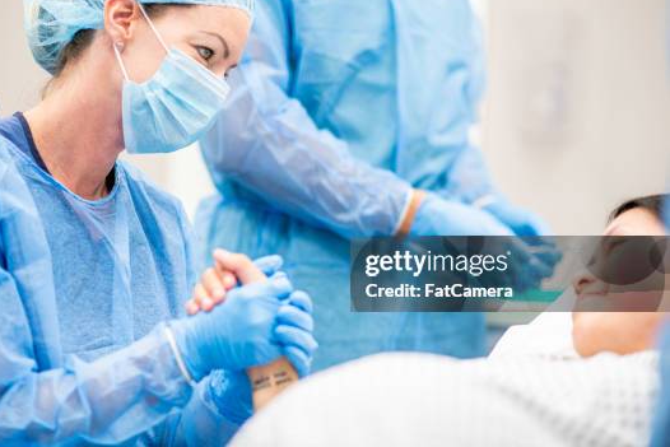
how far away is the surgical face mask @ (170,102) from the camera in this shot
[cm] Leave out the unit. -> 151
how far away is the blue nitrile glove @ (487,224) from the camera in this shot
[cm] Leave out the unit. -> 187
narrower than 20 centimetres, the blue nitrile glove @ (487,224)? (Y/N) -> Y
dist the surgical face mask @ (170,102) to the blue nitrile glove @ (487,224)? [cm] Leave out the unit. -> 54
